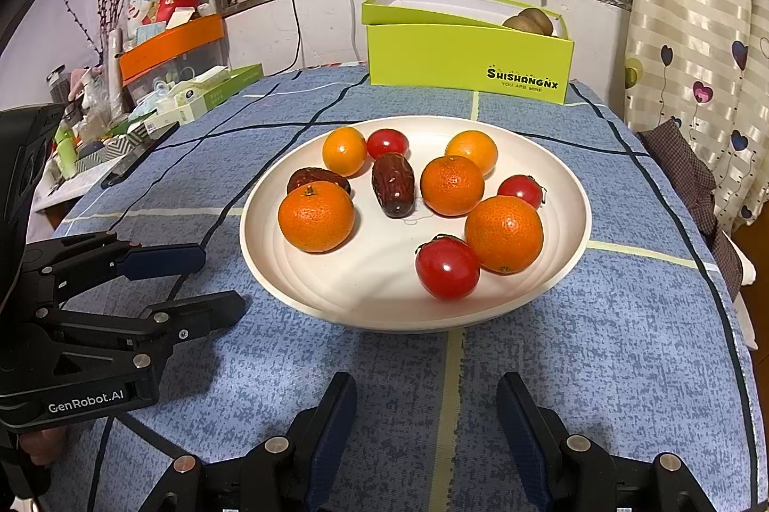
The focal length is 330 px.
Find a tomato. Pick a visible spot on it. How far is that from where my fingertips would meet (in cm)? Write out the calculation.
Where the fingertips would meet: at (426, 388), depth ≈ 12.9 cm
Tomato: at (448, 266), depth ≈ 13.3 cm
Ahead = object depth - fingertip depth = 13.3 - 12.9 = 0.4 cm
Right of the fingertips ≈ 0.9 cm
Down from the fingertips ≈ -4.9 cm
Straight-line distance = sqrt(ahead^2 + right^2 + down^2) = sqrt(0.4^2 + 0.9^2 + (-4.9)^2) = 5.0 cm
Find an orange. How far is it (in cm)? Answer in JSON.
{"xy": [504, 232], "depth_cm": 13.2}
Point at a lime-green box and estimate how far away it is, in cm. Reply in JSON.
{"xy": [427, 35], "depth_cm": 31.7}
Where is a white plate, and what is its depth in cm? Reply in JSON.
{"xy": [365, 283], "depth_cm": 15.4}
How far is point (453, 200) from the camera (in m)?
0.166
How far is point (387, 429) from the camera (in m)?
0.113
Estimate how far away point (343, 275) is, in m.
0.158
